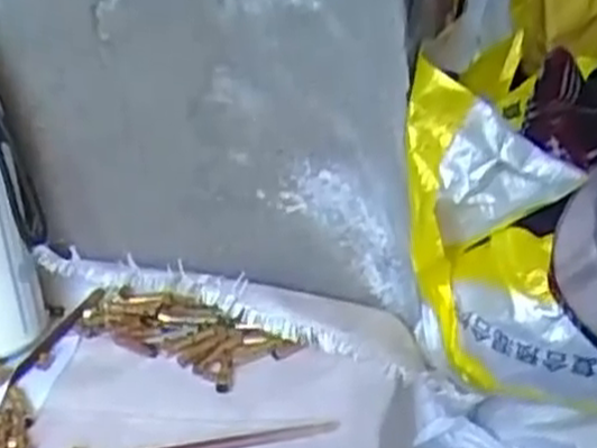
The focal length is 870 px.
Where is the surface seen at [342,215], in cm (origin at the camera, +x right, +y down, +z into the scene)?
(3.2, -0.6, 61.6)

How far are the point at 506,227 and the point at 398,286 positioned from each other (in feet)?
0.305

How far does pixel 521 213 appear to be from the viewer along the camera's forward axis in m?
0.582

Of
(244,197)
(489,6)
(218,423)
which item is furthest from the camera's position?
(489,6)

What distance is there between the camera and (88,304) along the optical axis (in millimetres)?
663

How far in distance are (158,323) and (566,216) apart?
0.296 m

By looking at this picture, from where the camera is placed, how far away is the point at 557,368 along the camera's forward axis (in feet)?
1.886

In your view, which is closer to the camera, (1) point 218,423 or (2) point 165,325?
(1) point 218,423

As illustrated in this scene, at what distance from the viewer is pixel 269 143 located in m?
0.594

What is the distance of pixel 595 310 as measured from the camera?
54.8 cm

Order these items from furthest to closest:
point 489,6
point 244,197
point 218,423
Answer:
1. point 489,6
2. point 244,197
3. point 218,423

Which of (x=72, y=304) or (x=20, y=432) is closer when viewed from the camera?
(x=20, y=432)

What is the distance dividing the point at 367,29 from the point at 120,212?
219 millimetres

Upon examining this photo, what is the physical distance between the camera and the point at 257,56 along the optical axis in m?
0.549

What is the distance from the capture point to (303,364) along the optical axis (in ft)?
1.892

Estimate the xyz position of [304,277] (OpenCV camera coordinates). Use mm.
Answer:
(5, 40, 637)

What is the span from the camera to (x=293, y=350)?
1.933 feet

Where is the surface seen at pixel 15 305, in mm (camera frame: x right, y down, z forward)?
(-191, 56, 609)

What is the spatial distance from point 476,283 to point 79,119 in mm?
294

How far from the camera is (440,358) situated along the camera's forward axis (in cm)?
64.5

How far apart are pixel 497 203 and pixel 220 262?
0.686 feet

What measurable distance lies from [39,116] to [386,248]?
24.7cm
